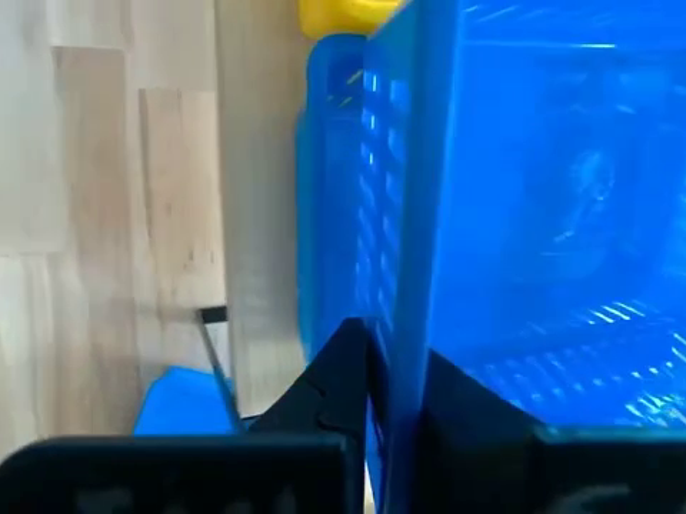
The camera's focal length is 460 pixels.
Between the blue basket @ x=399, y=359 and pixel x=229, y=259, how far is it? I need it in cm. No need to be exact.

Roughly 11 cm.

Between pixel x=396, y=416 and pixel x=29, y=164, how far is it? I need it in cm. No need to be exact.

Roughly 28 cm.

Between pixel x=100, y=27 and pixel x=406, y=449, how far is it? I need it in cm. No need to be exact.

Roughly 29 cm.

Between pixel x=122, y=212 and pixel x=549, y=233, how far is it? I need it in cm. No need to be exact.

Roughly 24 cm.

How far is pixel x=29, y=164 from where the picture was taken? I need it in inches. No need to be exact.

Roughly 10 in.

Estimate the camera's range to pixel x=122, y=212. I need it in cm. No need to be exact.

Roughly 28 cm.

